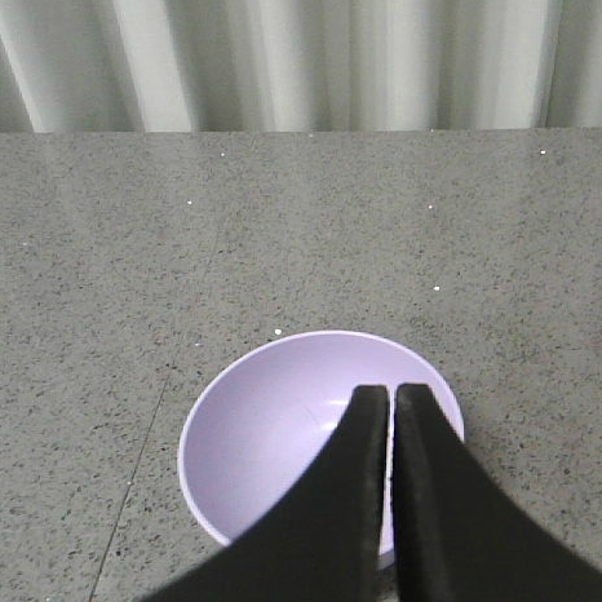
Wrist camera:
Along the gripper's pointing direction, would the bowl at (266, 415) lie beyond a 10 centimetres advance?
Yes.
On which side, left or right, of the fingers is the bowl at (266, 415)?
Left.
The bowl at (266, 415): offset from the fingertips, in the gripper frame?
6.6 centimetres to the left, 12.7 centimetres down and 19.6 centimetres forward.
